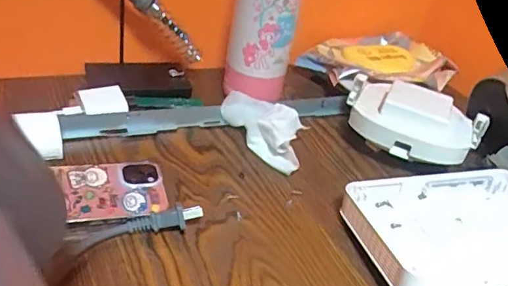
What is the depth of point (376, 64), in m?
0.608
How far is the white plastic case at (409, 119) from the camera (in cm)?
50.1
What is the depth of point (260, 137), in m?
0.474
